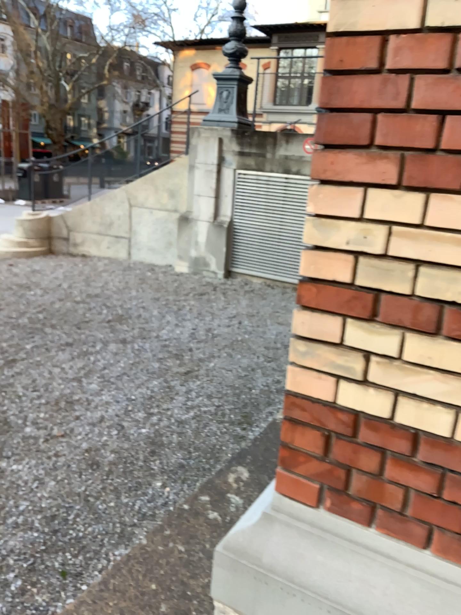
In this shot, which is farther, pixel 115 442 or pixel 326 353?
pixel 115 442

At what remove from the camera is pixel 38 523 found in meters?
2.42

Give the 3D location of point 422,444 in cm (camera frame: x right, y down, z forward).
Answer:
(41, 31, 110)

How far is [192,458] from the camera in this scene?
9.98 feet

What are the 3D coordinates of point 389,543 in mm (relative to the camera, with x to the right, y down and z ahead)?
(370, 561, 1191)

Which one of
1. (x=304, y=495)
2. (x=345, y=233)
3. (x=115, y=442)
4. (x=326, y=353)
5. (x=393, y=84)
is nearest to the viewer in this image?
(x=393, y=84)

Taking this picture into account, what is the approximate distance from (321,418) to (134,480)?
188 centimetres

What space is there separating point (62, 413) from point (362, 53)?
3.09 m

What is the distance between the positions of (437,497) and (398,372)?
29cm

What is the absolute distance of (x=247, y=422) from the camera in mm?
3529

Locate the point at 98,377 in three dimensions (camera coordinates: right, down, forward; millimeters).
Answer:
(-1037, 604, 4059)

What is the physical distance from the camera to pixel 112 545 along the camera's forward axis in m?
2.31

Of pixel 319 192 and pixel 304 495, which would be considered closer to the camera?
pixel 319 192

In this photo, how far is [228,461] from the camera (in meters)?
3.03

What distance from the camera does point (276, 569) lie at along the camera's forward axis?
125cm

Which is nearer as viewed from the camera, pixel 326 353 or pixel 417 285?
pixel 417 285

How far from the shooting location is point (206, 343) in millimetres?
4957

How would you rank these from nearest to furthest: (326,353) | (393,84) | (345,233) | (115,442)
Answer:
(393,84)
(345,233)
(326,353)
(115,442)

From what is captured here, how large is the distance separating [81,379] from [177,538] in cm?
194

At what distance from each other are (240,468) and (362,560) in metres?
1.79

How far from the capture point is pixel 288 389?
1.24m

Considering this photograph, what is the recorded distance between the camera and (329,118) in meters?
1.07

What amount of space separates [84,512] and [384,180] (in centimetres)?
221
